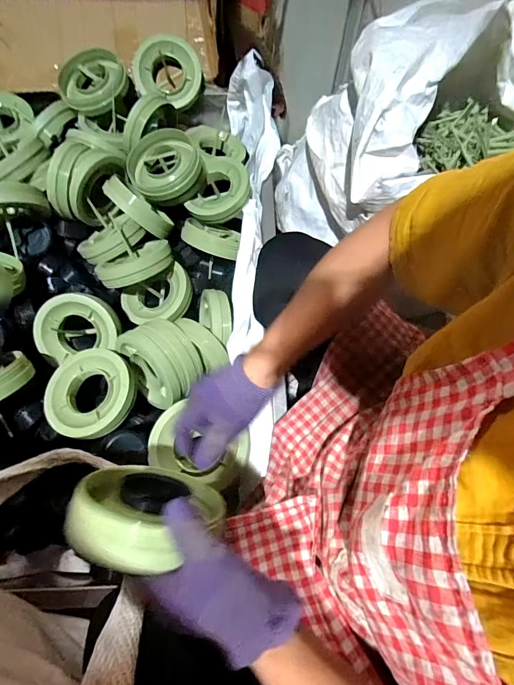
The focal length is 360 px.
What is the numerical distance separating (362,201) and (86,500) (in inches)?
18.87

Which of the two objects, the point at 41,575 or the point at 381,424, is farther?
the point at 41,575

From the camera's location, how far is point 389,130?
49.0cm

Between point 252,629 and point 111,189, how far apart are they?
0.615 meters

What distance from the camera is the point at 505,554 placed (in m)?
0.182

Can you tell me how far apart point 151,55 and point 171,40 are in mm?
46

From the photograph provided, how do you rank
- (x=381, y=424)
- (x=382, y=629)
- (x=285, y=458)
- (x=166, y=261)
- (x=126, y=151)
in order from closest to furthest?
(x=382, y=629) → (x=381, y=424) → (x=285, y=458) → (x=166, y=261) → (x=126, y=151)

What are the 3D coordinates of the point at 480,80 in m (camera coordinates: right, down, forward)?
(0.402, -0.471, 0.649)

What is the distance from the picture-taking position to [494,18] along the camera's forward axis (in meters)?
0.517

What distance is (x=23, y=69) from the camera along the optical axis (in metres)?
0.754

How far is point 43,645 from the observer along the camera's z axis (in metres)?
0.347

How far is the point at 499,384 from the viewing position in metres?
0.201

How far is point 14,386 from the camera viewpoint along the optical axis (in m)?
0.503

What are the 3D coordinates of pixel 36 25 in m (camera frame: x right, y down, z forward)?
(-0.444, -0.639, 0.727)

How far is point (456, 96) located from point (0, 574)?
1.103 meters

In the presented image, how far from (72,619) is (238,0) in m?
0.955

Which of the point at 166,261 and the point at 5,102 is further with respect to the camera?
the point at 5,102

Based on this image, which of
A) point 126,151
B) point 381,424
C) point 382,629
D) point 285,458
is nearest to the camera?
point 382,629

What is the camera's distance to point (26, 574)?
1.634 feet

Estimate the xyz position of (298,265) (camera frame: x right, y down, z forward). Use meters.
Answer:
(0.056, -0.103, 0.483)

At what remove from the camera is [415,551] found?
19.9 centimetres

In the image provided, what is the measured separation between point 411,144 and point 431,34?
14.0cm

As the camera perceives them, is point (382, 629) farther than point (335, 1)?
No
